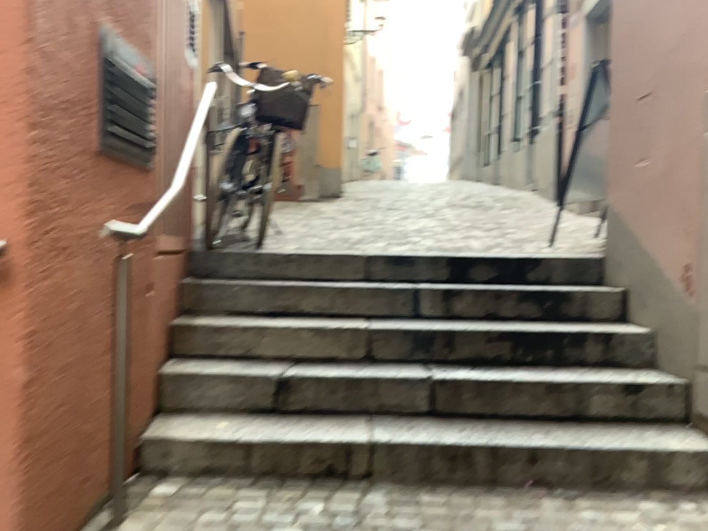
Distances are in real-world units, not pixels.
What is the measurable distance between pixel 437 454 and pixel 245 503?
75 cm

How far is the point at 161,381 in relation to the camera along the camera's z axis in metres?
3.11

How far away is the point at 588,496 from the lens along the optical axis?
251cm

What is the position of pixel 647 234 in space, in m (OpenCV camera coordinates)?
(1.30, -0.14, 3.38)

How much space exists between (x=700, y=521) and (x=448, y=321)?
4.77 feet

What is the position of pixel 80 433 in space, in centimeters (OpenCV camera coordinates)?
(-78, 48, 211)

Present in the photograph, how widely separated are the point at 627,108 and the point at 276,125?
2012 millimetres

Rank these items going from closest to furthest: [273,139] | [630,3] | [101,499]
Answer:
[101,499] < [630,3] < [273,139]

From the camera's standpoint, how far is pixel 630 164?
3.62m

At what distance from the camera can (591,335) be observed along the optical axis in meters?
3.45

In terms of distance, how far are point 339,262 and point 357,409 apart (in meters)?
1.11

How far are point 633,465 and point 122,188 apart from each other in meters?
2.02

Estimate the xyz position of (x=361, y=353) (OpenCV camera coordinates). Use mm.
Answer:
(29, 390, 3328)

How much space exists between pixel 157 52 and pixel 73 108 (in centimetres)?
95

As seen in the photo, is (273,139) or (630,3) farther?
(273,139)

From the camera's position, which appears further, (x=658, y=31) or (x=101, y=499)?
(x=658, y=31)

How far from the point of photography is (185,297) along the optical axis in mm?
3684

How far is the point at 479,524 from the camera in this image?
2.27m

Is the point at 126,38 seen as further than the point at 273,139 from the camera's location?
No

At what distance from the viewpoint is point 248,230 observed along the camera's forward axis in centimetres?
445

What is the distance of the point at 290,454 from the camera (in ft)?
8.82

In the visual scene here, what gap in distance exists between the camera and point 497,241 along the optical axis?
187 inches

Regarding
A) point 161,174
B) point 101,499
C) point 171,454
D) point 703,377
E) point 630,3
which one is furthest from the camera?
point 630,3
